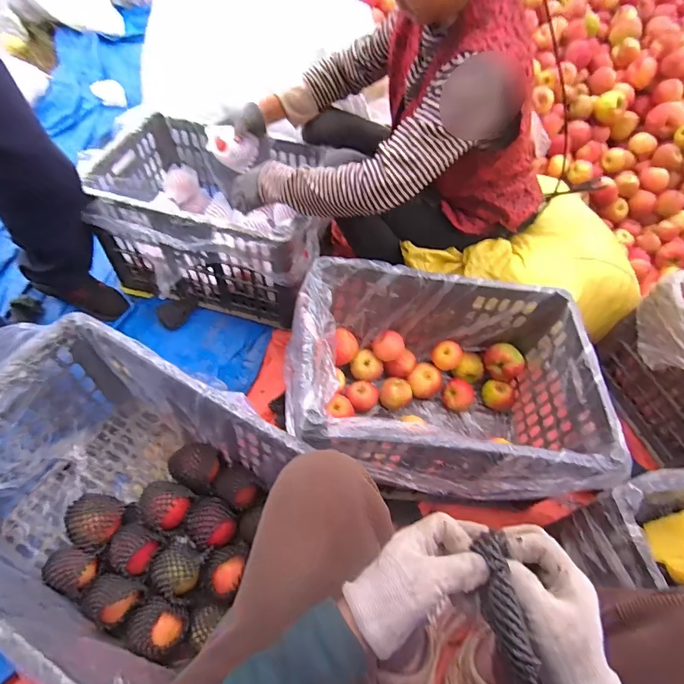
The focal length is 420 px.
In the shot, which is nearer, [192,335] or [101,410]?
[101,410]

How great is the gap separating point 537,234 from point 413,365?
444mm

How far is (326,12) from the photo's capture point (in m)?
1.28

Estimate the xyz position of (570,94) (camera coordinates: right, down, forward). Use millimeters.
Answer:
(748, -809, 1370)

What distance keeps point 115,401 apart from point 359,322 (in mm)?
524

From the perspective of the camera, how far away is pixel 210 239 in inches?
33.04

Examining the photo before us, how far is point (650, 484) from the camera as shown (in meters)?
0.59

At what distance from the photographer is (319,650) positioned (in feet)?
1.02

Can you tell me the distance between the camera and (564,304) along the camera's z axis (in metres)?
0.79

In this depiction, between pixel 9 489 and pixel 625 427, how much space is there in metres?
1.26

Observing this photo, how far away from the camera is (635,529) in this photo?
0.55 metres

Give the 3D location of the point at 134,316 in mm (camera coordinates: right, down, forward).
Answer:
(-524, -65, 1058)

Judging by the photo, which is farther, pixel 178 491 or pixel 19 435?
pixel 178 491

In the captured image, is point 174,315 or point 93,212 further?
point 174,315

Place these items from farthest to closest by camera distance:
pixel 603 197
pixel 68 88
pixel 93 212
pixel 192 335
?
pixel 68 88 → pixel 603 197 → pixel 192 335 → pixel 93 212

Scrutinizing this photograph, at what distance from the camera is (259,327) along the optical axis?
1.06 meters

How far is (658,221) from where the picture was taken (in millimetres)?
1336

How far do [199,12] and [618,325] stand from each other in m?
1.51

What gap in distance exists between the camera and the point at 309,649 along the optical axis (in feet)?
1.02

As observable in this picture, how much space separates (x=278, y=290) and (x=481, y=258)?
0.45 m

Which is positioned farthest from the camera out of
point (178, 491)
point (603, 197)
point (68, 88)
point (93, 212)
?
point (68, 88)

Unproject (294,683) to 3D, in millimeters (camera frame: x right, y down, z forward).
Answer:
(-34, 246, 303)

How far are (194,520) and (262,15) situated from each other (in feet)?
4.72
